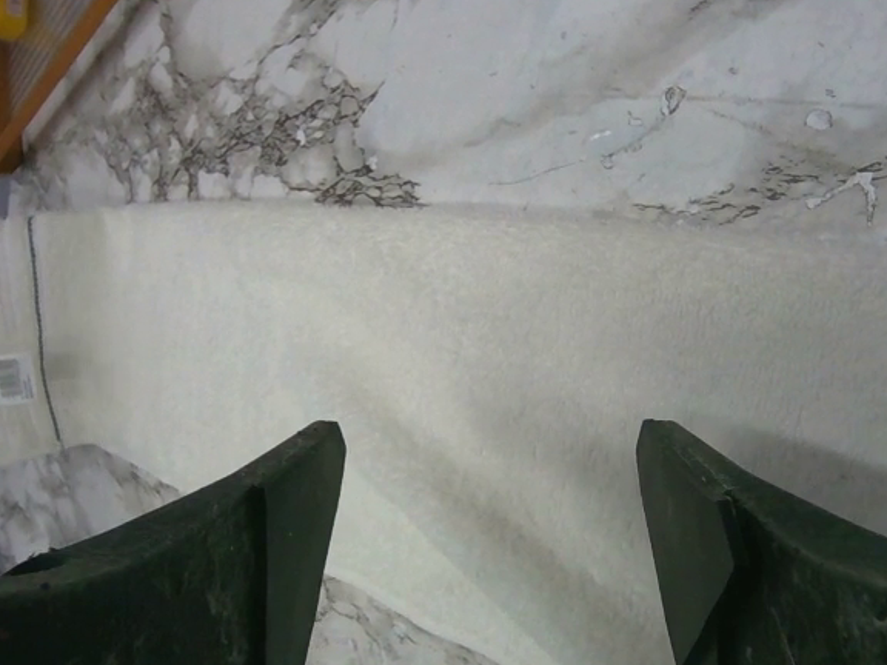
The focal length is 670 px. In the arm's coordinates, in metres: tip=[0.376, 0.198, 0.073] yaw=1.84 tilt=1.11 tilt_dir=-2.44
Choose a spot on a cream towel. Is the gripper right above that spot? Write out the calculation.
Cream towel: pixel (492, 334)
Spot straight below the gripper: (616, 424)
Gap right in the image: about -0.044 m
Gap up in the image: about 0.029 m
Image right, in the arm's axes = (cos(yaw), sin(yaw)) = (cos(1.84), sin(1.84)) = (-0.266, 0.964)
Image up, in the arm's axes = (-sin(yaw), cos(yaw)) = (-0.964, -0.266)
Move = gap right * image right + gap up * image up = -0.044 * (-0.266, 0.964) + 0.029 * (-0.964, -0.266) = (-0.016, -0.050) m
Goal = tip + move = (0.376, 0.198) + (-0.016, -0.050) = (0.360, 0.148) m
Length of the move = sqrt((-0.016)^2 + (-0.050)^2) = 0.052 m
Lined up (within 0.02 m)? 0.052 >= 0.02, so no
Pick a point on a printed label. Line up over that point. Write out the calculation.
Printed label: pixel (2, 384)
Spot straight below the gripper: (616, 424)
Gap right in the image: about -0.387 m
Gap up in the image: about 0.020 m
Image right, in the arm's axes = (cos(yaw), sin(yaw)) = (cos(1.84), sin(1.84)) = (-0.266, 0.964)
Image up, in the arm's axes = (-sin(yaw), cos(yaw)) = (-0.964, -0.266)
Move = gap right * image right + gap up * image up = -0.387 * (-0.266, 0.964) + 0.020 * (-0.964, -0.266) = (0.084, -0.378) m
Goal = tip + move = (0.376, 0.198) + (0.084, -0.378) = (0.460, -0.180) m
Length of the move = sqrt(0.084^2 + (-0.378)^2) = 0.387 m
Lined up already (within 0.02 m)? 0.387 >= 0.02, so no
